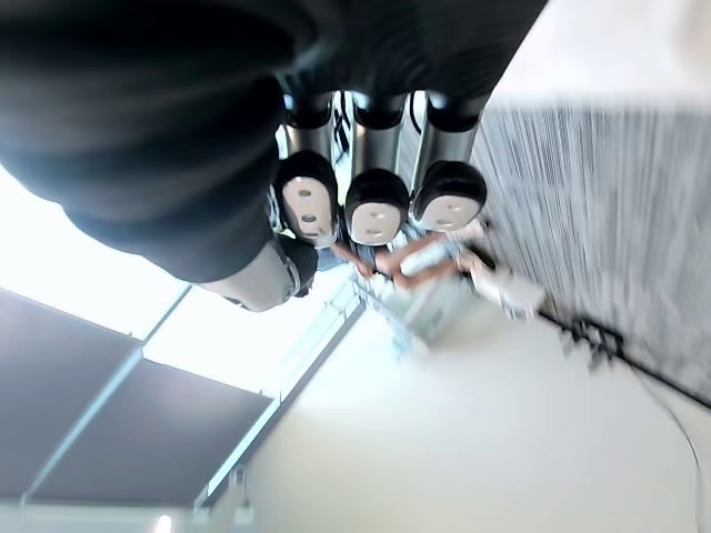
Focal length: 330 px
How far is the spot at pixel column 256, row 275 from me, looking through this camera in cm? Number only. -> 20.1
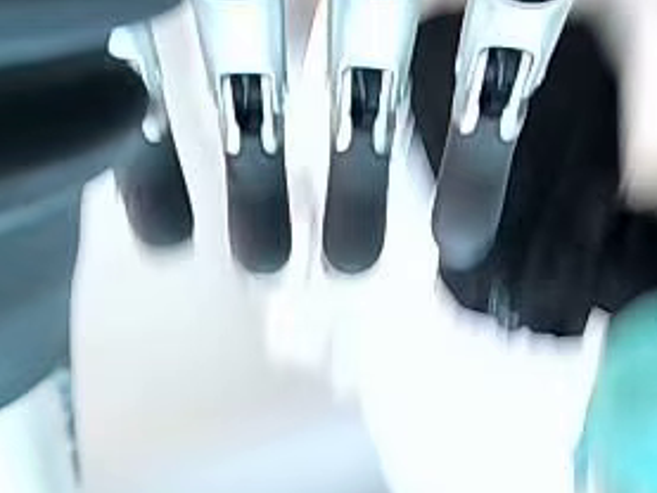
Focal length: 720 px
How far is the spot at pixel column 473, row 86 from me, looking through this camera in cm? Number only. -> 13.6
